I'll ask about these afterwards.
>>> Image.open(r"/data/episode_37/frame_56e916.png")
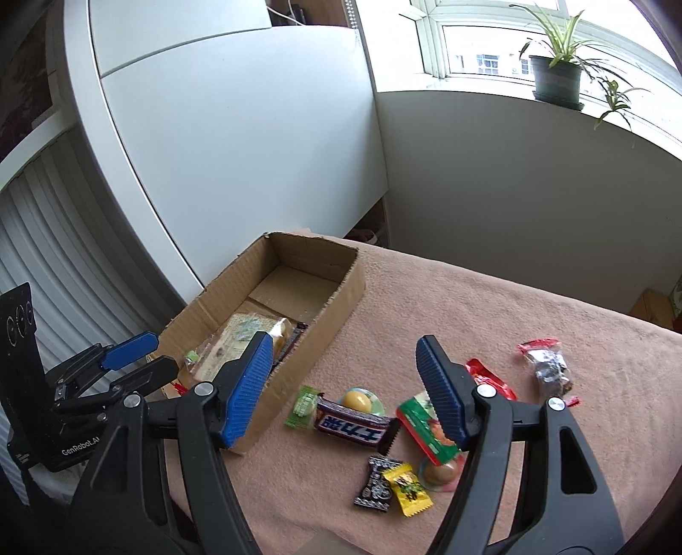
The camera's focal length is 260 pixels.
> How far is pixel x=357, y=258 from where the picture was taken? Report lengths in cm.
28.8cm
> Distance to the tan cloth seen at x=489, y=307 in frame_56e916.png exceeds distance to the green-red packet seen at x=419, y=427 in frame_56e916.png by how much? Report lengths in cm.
8.1cm
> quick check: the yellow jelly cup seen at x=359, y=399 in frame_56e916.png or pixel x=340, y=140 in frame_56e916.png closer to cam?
the yellow jelly cup seen at x=359, y=399 in frame_56e916.png
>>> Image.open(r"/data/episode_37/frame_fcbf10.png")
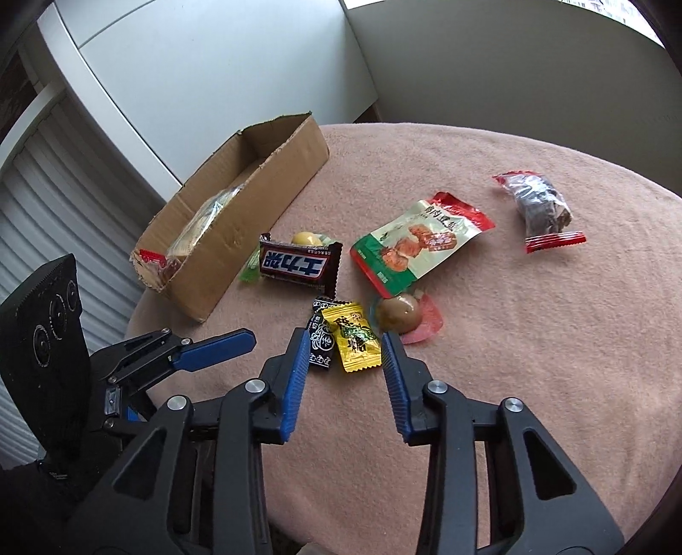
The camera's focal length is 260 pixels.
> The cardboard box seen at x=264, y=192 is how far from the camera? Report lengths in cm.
24.0cm
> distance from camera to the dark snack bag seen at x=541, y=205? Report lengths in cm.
14.0cm
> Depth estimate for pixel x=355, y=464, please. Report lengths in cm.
12.0cm
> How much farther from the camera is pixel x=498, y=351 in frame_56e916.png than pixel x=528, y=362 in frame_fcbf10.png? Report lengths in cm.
11.3cm
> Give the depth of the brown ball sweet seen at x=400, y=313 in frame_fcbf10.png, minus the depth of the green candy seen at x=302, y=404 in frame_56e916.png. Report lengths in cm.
-8.0cm
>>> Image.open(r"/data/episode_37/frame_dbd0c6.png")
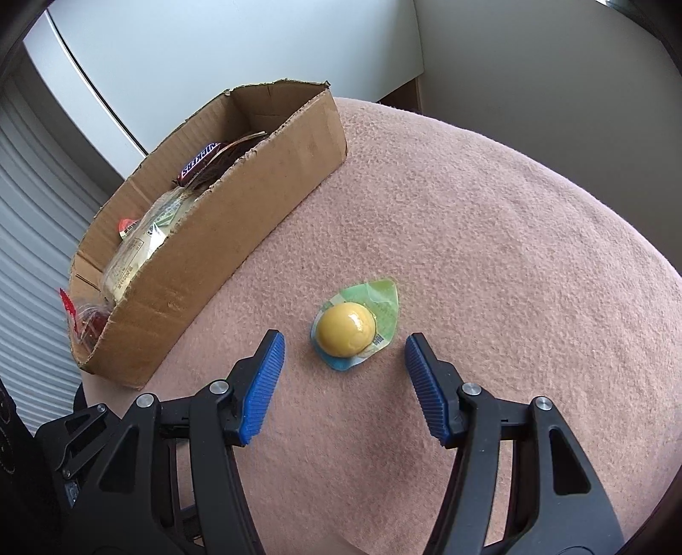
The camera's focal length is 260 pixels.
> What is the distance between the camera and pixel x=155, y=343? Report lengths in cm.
13.4cm
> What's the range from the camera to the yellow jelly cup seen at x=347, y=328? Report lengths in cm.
11.6cm
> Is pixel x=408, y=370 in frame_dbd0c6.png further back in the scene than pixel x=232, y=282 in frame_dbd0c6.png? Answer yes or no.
no
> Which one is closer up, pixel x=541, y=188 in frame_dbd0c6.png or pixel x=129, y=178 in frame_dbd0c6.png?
pixel x=541, y=188 in frame_dbd0c6.png
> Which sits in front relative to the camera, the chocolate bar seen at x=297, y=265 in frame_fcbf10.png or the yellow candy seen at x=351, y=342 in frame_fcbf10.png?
the yellow candy
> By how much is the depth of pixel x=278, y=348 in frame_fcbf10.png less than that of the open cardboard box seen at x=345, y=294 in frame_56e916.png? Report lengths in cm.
9.7cm
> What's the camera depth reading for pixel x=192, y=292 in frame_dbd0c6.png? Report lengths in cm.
14.3cm
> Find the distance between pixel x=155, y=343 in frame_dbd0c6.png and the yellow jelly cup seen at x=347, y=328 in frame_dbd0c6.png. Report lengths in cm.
12.7cm
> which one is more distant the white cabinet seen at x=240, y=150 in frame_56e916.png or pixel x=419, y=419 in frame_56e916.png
the white cabinet seen at x=240, y=150 in frame_56e916.png
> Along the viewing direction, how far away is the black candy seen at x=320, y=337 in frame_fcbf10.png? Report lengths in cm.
16.6cm
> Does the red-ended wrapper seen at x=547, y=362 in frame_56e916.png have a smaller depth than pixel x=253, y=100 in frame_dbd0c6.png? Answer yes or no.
yes
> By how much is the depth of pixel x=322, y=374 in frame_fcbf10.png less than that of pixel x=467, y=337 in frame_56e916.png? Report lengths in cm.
9.3cm
